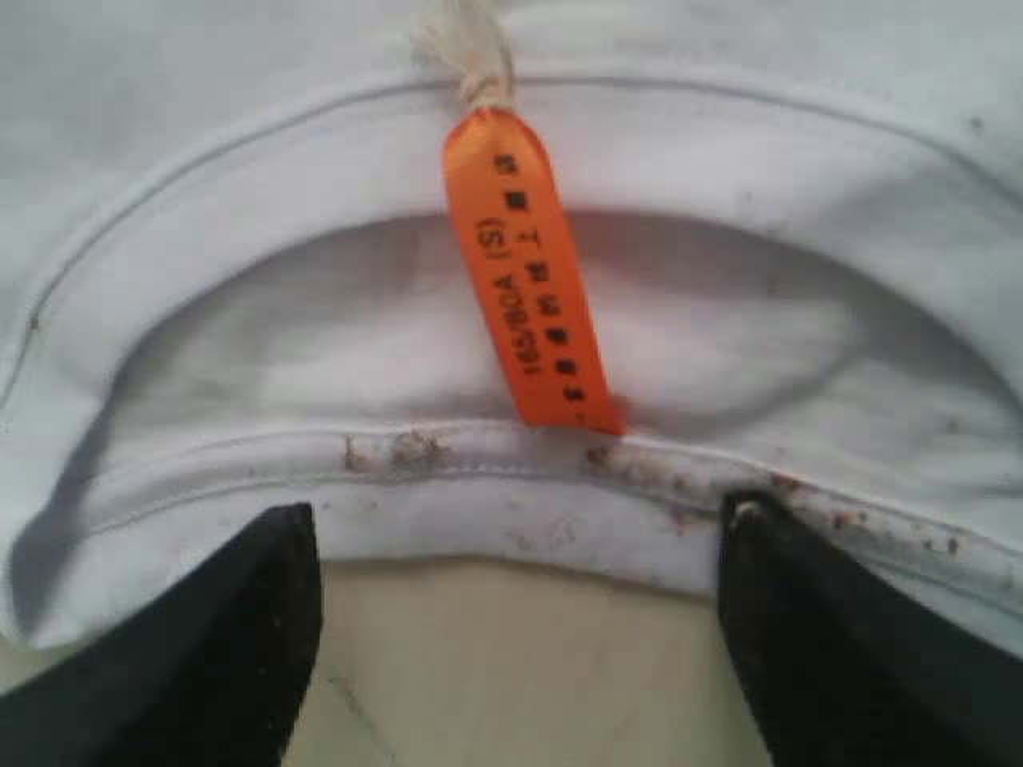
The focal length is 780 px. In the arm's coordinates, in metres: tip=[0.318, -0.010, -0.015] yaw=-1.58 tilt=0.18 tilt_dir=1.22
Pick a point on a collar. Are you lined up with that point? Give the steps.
Collar: at (478, 481)
Spot straight below the gripper: (526, 533)
Offset right in the image: about -0.008 m
Offset up in the image: about 0.009 m
Image right, in the arm's axes = (cos(yaw), sin(yaw)) = (cos(-1.58), sin(-1.58)) = (-0.009, -1.000)
Image up, in the arm's axes = (-sin(yaw), cos(yaw)) = (1.000, -0.009)
Move = offset right * image right + offset up * image up = -0.008 * (-0.009, -1.000) + 0.009 * (1.000, -0.009) = (0.009, 0.008) m
New position = tip + move = (0.318, -0.010) + (0.009, 0.008) = (0.327, -0.002) m
Length of the move = sqrt(0.009^2 + 0.008^2) = 0.012 m
Lined up (within 0.02 m)? 0.012 < 0.02, so yes
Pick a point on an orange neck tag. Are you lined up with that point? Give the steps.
Orange neck tag: at (528, 272)
Spot straight below the gripper: (526, 533)
Offset right in the image: about 0.002 m
Offset up in the image: about 0.045 m
Image right, in the arm's axes = (cos(yaw), sin(yaw)) = (cos(-1.58), sin(-1.58)) = (-0.009, -1.000)
Image up, in the arm's axes = (-sin(yaw), cos(yaw)) = (1.000, -0.009)
Move = offset right * image right + offset up * image up = 0.002 * (-0.009, -1.000) + 0.045 * (1.000, -0.009) = (0.045, -0.002) m
New position = tip + move = (0.318, -0.010) + (0.045, -0.002) = (0.363, -0.012) m
Length of the move = sqrt(0.045^2 + (-0.002)^2) = 0.045 m
Lined up (within 0.02 m)? 0.045 >= 0.02, so no
